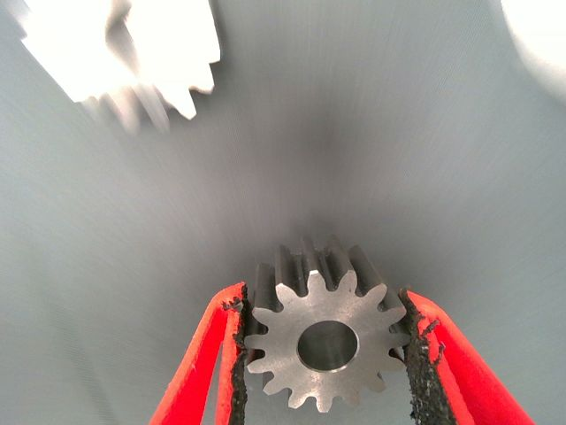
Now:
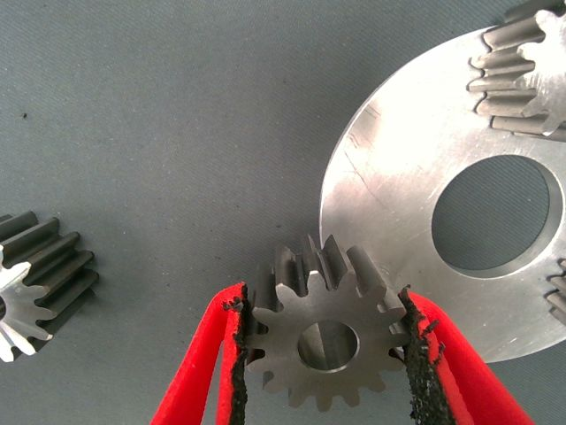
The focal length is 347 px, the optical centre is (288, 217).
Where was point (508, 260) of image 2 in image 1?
out of view
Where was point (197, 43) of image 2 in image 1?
out of view
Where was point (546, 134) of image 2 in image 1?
out of view
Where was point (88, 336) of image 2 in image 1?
[237, 130]
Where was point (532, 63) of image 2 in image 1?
out of view
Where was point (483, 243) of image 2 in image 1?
out of view
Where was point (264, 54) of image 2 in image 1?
out of view
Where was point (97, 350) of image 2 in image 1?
[247, 148]
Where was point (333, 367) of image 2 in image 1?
moved
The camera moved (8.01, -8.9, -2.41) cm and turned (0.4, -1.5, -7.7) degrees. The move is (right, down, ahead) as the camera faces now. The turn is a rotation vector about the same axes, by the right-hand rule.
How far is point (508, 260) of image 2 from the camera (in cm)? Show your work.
Same point in image 1: out of view, so can't triangulate
Depth by eye ≈ 14.5 cm
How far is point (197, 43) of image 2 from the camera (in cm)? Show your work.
Same point in image 1: out of view, so can't triangulate
Depth by eye ≈ 12.0 cm
